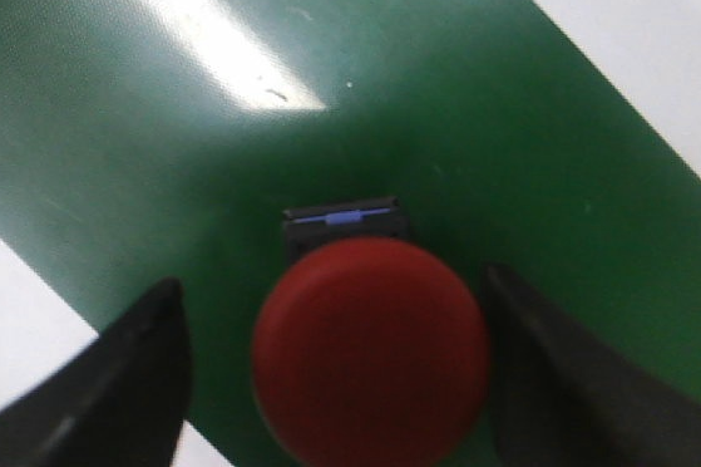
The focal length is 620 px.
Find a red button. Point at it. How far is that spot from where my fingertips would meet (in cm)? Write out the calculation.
Where the fingertips would meet: at (341, 320), depth ≈ 11.7 cm
Red button: at (370, 348), depth ≈ 10.8 cm
Ahead = object depth − fingertip depth = 10.8 − 11.7 = -0.9 cm
Right of the fingertips ≈ 0.5 cm
Down from the fingertips ≈ 0.3 cm
Distance = √(ahead² + right² + down²) = √((-0.9)² + 0.5² + 0.3²) = 1.1 cm
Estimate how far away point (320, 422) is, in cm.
10.8
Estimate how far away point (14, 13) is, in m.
0.166
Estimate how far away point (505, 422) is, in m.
0.102
